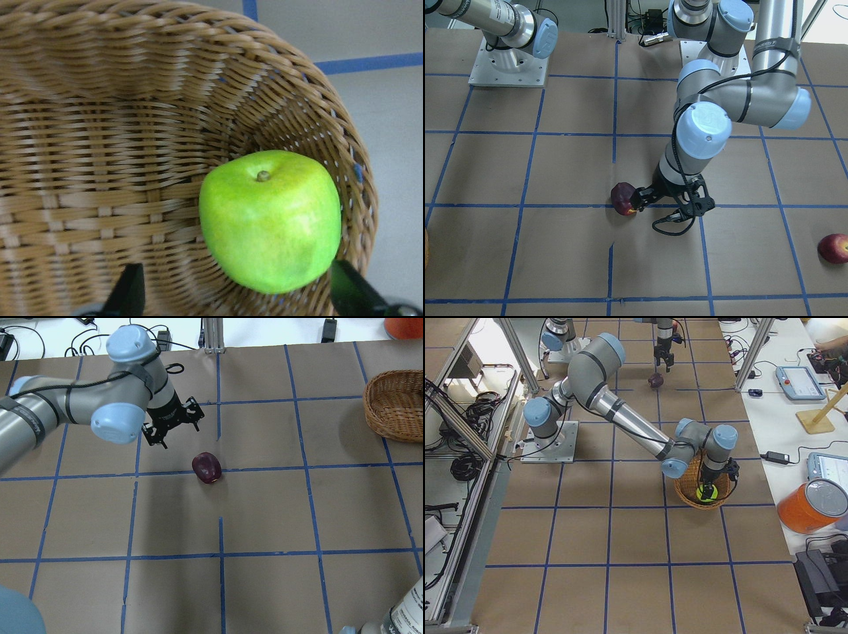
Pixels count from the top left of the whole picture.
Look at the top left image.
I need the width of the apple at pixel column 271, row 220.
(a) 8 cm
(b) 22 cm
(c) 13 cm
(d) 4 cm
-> (a) 8 cm
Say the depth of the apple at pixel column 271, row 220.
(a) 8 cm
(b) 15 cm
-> (b) 15 cm
